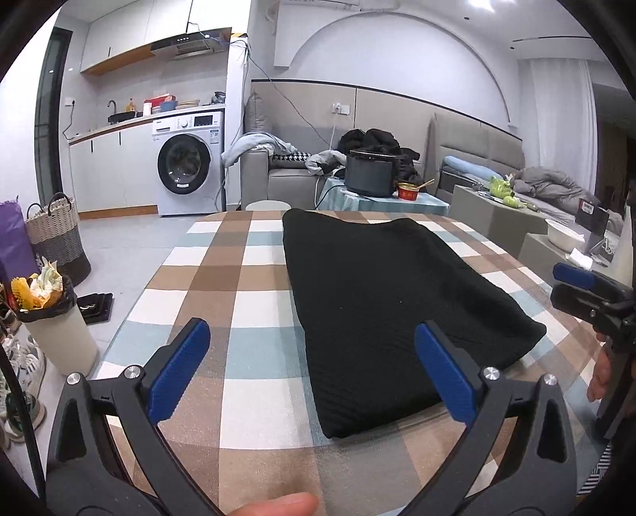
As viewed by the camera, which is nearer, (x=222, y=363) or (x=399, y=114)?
(x=222, y=363)

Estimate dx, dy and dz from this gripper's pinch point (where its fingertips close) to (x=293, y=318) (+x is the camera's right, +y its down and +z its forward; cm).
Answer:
(-1.7, 3.4, 12.2)

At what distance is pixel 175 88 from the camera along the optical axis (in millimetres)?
2222

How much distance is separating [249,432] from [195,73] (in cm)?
340.3

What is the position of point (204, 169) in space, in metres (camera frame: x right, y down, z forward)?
(-0.967, -0.767, 2.020)

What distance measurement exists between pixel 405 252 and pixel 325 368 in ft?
0.90

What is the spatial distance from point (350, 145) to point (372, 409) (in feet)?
8.63

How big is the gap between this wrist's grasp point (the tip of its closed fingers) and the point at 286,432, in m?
0.09

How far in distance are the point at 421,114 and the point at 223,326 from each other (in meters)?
3.58

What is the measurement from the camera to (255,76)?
2.37m

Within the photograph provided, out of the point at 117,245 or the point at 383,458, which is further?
the point at 117,245

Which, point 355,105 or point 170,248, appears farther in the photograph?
point 355,105

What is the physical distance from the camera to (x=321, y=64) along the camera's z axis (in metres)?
2.39

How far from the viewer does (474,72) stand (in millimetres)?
2394

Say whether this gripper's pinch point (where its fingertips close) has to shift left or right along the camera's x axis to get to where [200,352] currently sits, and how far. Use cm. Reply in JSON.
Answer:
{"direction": "left", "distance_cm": 5.0}

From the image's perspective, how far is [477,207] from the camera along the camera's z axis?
908mm

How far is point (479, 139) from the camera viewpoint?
287.7 centimetres

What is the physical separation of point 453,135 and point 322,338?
12.475ft

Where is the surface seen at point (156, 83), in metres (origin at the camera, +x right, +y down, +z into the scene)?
(-1.989, -2.199, 2.136)

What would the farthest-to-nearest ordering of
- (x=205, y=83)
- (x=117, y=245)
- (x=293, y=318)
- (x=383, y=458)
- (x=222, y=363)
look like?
(x=205, y=83), (x=117, y=245), (x=293, y=318), (x=222, y=363), (x=383, y=458)

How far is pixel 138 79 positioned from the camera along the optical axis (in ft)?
6.73

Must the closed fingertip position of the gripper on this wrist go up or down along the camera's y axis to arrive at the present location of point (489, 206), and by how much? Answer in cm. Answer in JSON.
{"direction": "up", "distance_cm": 22.7}

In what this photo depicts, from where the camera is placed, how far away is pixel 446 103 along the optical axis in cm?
266.3

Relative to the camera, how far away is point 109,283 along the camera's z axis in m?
1.21

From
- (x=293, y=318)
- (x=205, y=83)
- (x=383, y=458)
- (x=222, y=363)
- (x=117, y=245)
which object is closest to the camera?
(x=383, y=458)

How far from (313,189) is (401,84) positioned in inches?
84.63

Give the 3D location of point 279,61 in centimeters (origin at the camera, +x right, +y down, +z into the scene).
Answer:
(-36.5, -232.1, 230.7)
